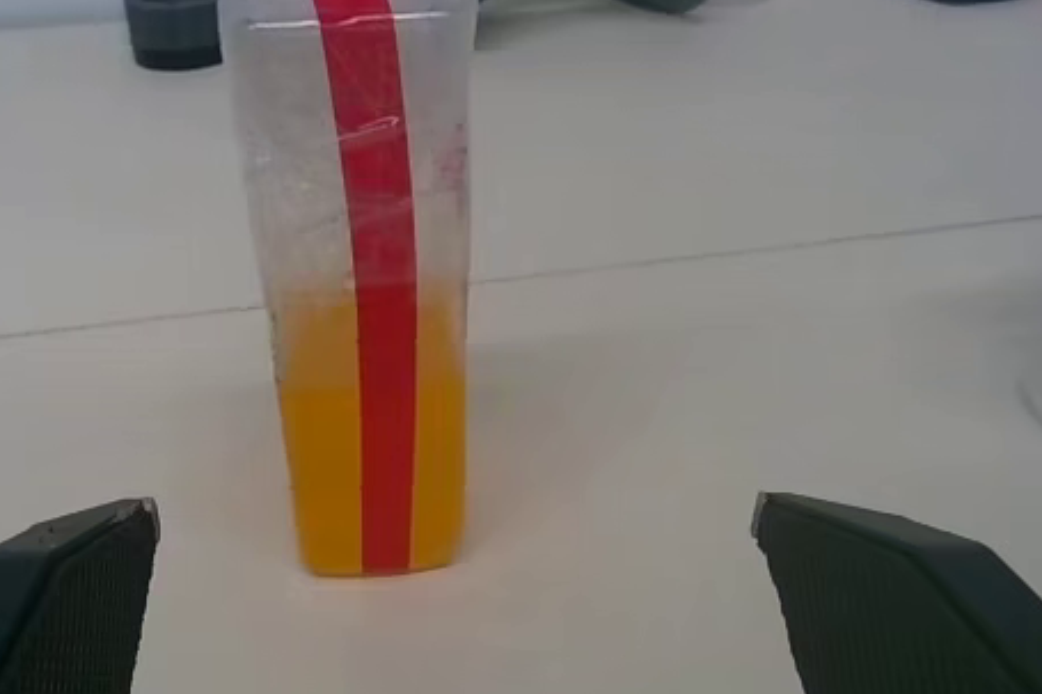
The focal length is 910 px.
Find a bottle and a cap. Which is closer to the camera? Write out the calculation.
Bottle: at (349, 8), depth ~ 15.0 cm
Cap: at (170, 12), depth ~ 49.4 cm
Comparison: 15.0 < 49.4
Closer to the camera: bottle
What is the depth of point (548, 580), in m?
0.216
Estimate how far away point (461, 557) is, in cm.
22.3
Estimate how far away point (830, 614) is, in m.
0.088
